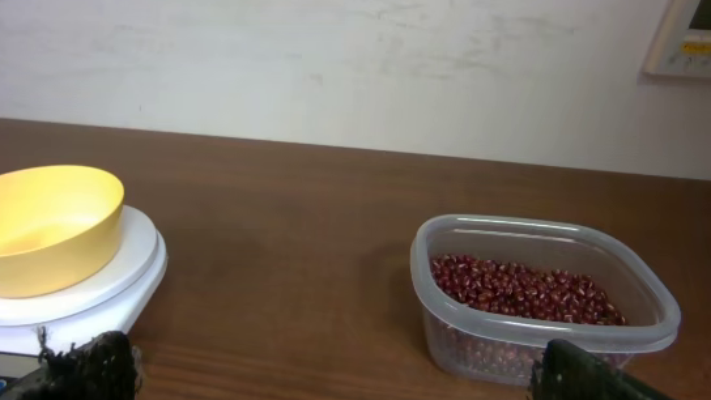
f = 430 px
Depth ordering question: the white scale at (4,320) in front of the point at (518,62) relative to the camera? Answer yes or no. Yes
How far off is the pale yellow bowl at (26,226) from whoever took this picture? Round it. 33cm
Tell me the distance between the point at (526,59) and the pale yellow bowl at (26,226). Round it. 57cm
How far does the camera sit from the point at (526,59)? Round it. 55cm
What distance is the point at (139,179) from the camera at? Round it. 50cm
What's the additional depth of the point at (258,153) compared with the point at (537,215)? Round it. 9cm
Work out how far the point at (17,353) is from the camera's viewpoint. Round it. 25cm
